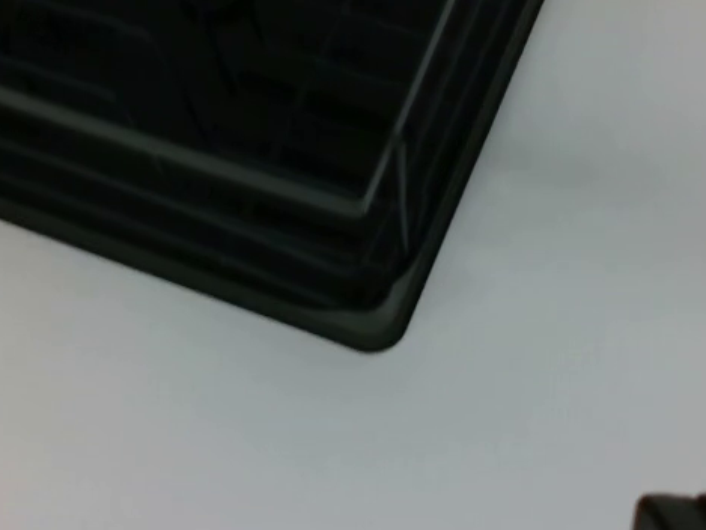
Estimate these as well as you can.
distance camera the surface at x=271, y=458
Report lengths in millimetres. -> 369 millimetres
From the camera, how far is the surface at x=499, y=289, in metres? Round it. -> 0.40 metres
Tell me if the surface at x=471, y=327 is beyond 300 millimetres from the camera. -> Yes
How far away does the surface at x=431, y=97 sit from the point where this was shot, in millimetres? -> 339 millimetres
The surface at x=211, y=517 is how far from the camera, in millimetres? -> 361 millimetres
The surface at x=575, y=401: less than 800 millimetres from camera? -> Yes
